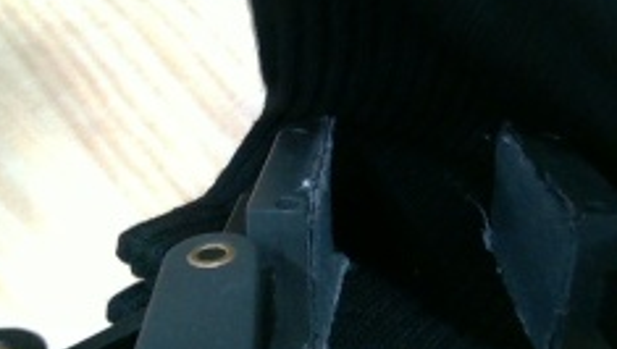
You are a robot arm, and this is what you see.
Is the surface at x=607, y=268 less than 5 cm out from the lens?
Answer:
No.
